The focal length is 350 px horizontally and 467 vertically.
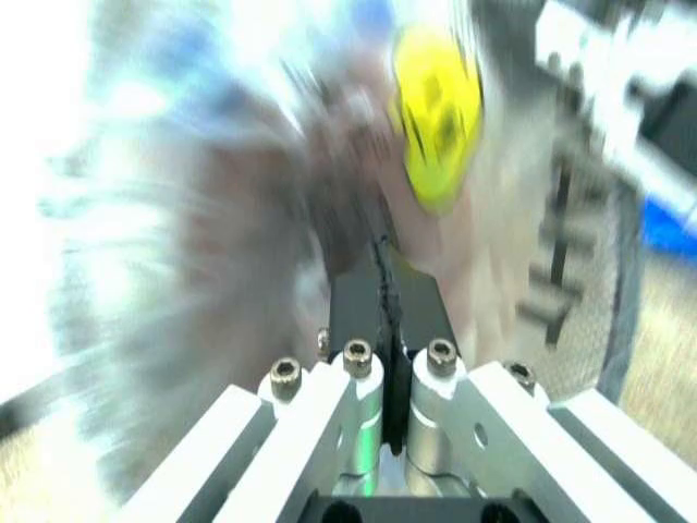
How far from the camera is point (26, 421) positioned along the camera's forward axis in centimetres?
47.8

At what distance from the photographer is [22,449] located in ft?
1.52

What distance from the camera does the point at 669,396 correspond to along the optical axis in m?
0.43

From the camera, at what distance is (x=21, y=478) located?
44.7 cm
